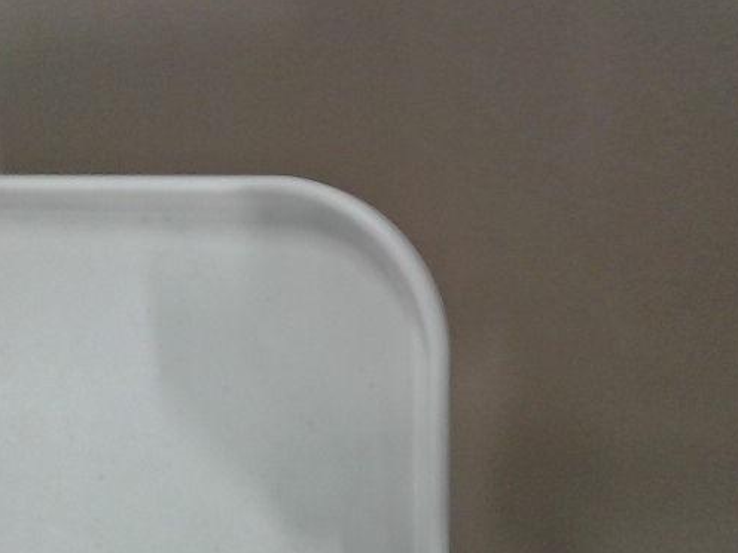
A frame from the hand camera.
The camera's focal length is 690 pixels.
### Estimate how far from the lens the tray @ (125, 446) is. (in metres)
roughly 0.197 m

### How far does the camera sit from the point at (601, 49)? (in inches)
roughly 7.7 in

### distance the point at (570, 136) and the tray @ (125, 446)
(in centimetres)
roughly 15.8 cm

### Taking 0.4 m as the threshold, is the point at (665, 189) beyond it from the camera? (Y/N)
N

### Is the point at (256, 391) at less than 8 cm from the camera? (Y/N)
N

